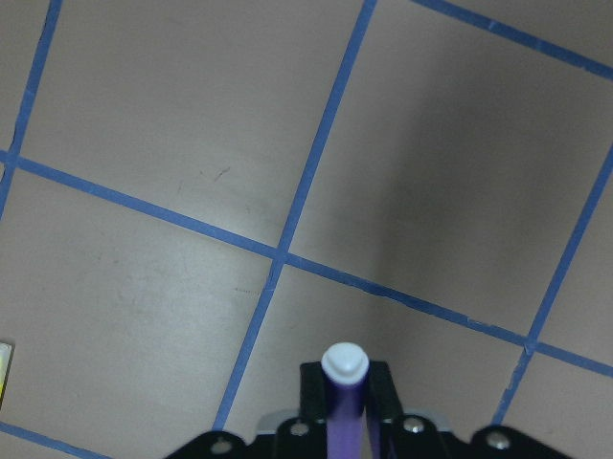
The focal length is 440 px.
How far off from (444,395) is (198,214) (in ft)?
0.908

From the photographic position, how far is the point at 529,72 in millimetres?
373

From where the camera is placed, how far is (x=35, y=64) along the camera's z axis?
0.366m

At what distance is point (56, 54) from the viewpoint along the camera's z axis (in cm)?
36.6

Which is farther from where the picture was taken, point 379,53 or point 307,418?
point 379,53

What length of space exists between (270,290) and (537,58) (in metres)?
0.301

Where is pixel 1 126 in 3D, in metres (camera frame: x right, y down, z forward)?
(-0.259, -0.088, 0.372)

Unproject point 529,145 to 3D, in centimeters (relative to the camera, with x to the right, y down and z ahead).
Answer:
(18.9, -7.3, 38.0)

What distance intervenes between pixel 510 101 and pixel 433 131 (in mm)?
69

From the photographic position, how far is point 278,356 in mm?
402

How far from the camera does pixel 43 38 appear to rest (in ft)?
1.193

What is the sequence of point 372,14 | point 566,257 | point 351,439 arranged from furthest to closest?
point 566,257
point 372,14
point 351,439

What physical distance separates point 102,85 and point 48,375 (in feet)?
0.861

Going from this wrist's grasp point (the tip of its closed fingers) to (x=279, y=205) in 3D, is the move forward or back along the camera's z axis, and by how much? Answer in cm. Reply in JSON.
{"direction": "forward", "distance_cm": 22.4}

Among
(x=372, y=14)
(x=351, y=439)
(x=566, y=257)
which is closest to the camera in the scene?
(x=351, y=439)

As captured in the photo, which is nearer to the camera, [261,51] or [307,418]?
[307,418]

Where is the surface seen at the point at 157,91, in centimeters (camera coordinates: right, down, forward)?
(-12.6, -11.7, 37.1)

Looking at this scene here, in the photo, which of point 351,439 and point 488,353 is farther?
point 488,353

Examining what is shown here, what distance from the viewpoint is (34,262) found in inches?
15.28

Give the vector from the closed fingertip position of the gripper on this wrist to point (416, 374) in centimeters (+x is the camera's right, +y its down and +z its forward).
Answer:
(8.5, 7.3, 24.5)

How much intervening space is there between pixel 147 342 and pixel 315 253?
0.172m

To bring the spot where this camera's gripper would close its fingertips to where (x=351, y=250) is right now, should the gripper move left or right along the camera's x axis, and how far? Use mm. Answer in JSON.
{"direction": "right", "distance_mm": 24}

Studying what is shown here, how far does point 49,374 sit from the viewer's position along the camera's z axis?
40.2cm

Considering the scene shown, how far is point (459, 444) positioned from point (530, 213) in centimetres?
33.1

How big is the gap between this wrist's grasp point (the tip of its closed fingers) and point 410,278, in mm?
247

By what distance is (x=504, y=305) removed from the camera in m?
0.398

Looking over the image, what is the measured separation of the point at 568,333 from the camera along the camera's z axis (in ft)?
1.321
